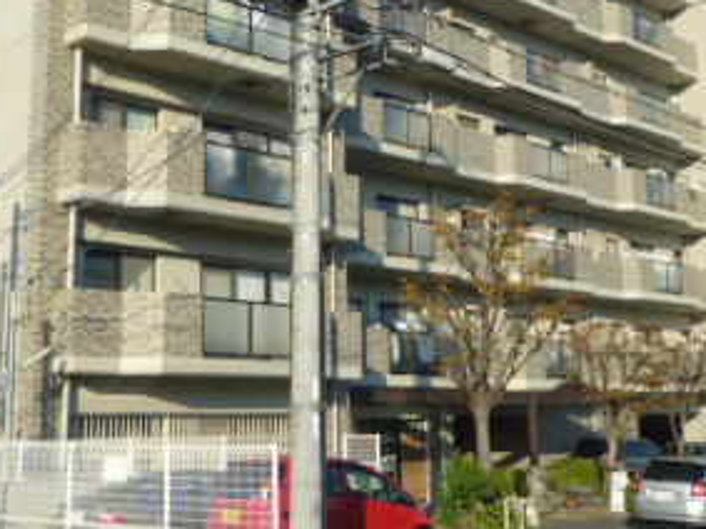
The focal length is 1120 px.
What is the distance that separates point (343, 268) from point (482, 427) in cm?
442

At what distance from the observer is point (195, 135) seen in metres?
20.7

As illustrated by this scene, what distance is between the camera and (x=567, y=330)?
31264 millimetres

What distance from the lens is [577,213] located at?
113ft

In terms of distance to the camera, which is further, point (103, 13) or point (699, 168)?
point (699, 168)

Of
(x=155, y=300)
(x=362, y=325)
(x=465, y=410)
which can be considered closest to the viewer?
(x=155, y=300)

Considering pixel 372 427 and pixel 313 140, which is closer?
pixel 313 140

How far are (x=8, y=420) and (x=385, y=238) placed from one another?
9982 millimetres

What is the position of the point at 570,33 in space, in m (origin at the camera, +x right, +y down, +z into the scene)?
(6.68, -7.10, 33.97)

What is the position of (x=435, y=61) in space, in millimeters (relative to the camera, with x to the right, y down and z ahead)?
(1134, -2800, 15213)

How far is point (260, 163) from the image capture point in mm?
21632

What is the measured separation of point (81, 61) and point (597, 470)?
17.1 metres

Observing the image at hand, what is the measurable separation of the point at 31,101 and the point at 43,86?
36 centimetres

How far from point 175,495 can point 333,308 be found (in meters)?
11.2

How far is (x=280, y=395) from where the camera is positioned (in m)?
23.2

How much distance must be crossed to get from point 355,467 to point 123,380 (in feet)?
19.0

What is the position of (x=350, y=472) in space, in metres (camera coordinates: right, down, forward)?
(-0.04, 2.94, 16.46)

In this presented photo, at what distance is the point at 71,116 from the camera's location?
66.3 feet

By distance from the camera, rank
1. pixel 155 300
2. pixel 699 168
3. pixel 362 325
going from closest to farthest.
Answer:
pixel 155 300 → pixel 362 325 → pixel 699 168

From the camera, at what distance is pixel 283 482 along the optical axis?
14919 millimetres

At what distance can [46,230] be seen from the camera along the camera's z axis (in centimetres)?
1955

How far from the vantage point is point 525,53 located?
106ft

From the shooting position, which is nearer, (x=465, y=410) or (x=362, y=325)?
(x=362, y=325)
